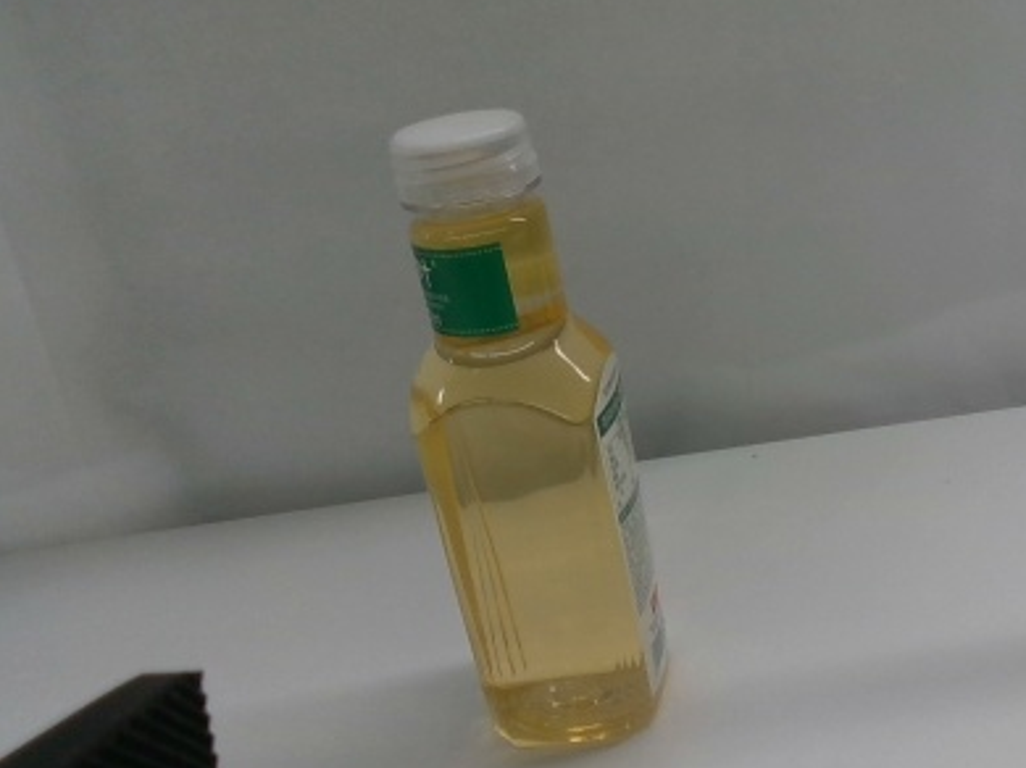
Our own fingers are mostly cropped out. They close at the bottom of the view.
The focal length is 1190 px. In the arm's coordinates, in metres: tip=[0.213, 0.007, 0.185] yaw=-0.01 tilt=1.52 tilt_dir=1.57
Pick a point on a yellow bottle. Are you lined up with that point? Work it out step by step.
Yellow bottle: pixel (530, 445)
Going straight down, the gripper lands: below the image
Offset right in the image ≈ -0.053 m
Offset up in the image ≈ 0.211 m
Image right, in the arm's axes = (cos(yaw), sin(yaw)) = (cos(-0.01), sin(-0.01)) = (1.000, -0.010)
Image up, in the arm's axes = (-sin(yaw), cos(yaw)) = (0.010, 1.000)
Move = offset right * image right + offset up * image up = -0.053 * (1.000, -0.010) + 0.211 * (0.010, 1.000) = (-0.051, 0.212) m
Target = tip + move = (0.213, 0.007) + (-0.051, 0.212) = (0.162, 0.219) m
Length of the move = sqrt((-0.051)^2 + 0.212^2) = 0.218 m
Lined up (within 0.02 m)? 0.218 >= 0.02, so no
